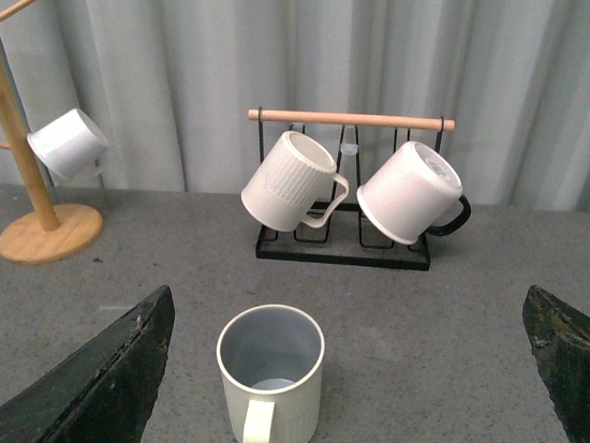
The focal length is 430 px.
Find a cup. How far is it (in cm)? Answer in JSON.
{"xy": [269, 349], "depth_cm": 38.0}
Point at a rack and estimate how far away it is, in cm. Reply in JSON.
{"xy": [306, 245], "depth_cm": 57.9}
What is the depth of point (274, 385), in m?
0.40
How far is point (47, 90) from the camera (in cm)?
60.9
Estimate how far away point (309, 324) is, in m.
0.34
